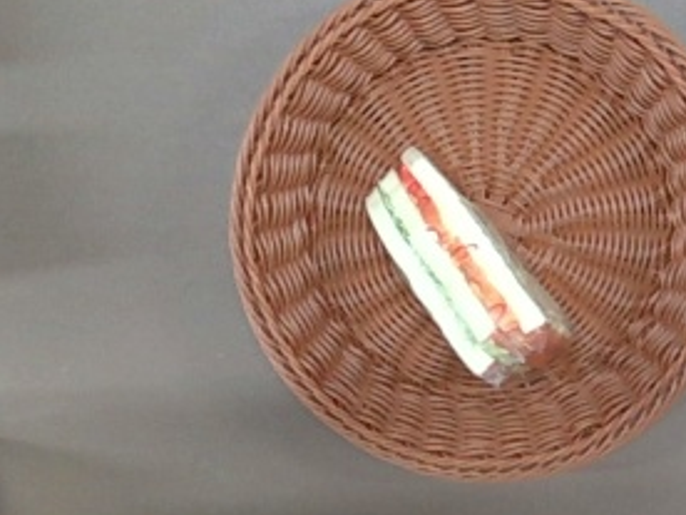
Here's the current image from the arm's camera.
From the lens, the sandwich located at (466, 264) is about 50.9 centimetres away.
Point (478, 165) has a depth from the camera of 57.7 centimetres.
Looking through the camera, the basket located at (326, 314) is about 60.6 centimetres away.
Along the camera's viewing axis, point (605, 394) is 56.6 centimetres out.
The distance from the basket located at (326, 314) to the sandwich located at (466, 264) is 12.7 centimetres.
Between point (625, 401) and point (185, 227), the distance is 29.5 centimetres.
